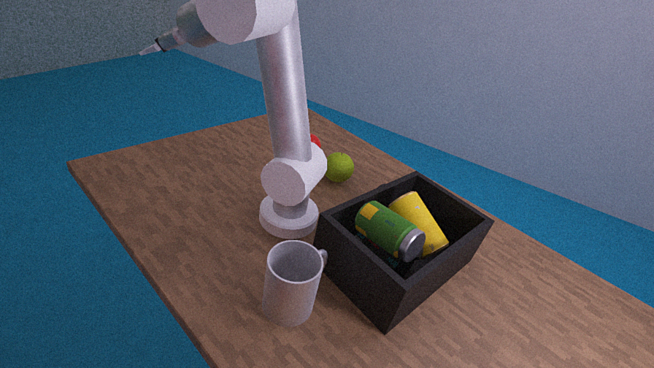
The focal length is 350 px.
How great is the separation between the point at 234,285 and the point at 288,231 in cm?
15.2

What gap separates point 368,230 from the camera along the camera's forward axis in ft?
1.995

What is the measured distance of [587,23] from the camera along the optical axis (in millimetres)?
2246

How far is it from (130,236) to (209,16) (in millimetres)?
432

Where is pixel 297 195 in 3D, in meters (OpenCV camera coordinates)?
(-0.056, 0.021, 0.652)

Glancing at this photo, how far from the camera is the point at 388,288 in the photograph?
539 millimetres

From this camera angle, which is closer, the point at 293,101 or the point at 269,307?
the point at 269,307

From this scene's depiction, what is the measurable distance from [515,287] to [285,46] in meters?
0.659

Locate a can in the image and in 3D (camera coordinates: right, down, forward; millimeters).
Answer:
(422, 220), at (180, 68, 649)

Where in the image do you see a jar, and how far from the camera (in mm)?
(390, 231), 581 mm

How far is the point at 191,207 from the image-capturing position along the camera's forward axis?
29.31 inches

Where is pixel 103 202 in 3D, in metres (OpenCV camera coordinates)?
(-0.460, 0.038, 0.710)

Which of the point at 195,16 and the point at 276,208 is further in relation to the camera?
the point at 276,208

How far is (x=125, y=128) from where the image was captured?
96.83 inches

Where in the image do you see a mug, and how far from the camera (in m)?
(290, 296), 0.514 m

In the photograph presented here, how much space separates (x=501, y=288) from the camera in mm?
717

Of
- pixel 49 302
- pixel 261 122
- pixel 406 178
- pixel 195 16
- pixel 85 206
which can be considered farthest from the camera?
pixel 85 206

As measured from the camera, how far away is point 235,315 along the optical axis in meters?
0.561

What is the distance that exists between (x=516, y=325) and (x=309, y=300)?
1.323 feet

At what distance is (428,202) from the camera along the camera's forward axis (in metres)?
0.789
